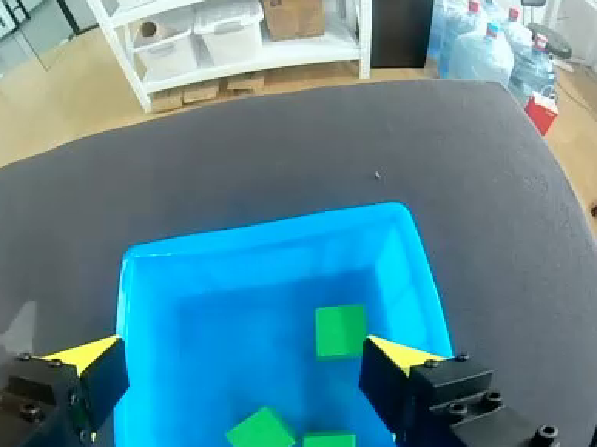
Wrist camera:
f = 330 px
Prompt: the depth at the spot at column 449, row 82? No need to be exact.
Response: Relative to the camera, the spot at column 449, row 82 sits at a depth of 0.34 metres.

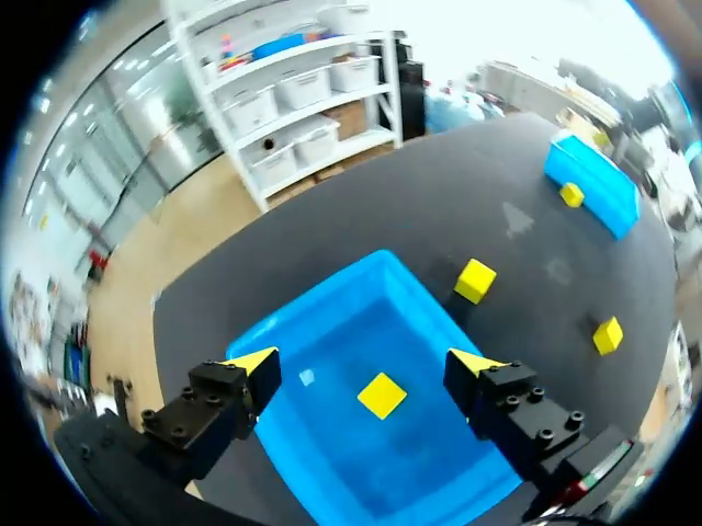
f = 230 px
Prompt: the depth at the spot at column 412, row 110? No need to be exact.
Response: Relative to the camera, the spot at column 412, row 110 sits at a depth of 1.46 metres.

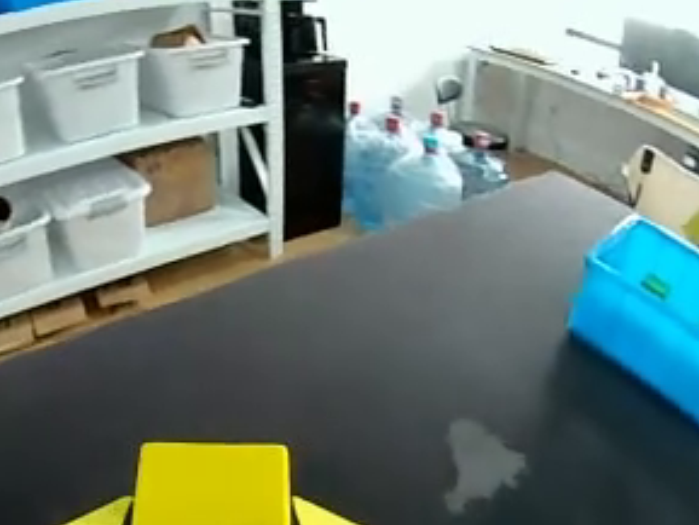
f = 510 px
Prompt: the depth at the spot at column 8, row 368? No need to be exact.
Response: Relative to the camera, the spot at column 8, row 368 sits at a depth of 0.31 metres.

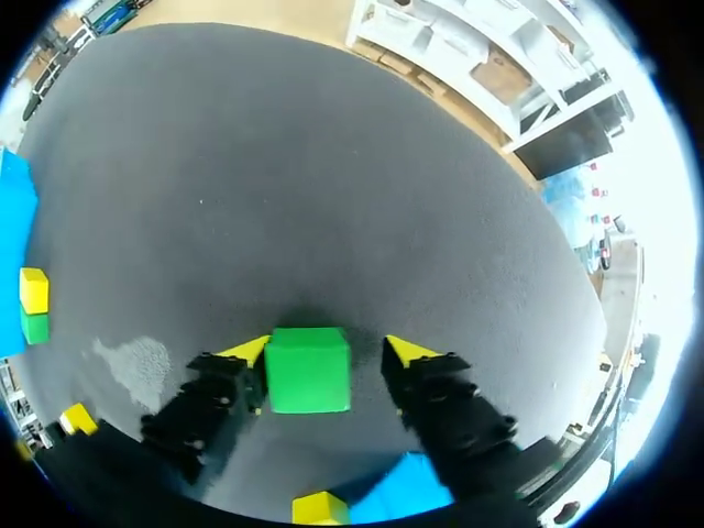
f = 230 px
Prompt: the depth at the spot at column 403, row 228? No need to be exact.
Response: Relative to the camera, the spot at column 403, row 228 sits at a depth of 0.11 metres.

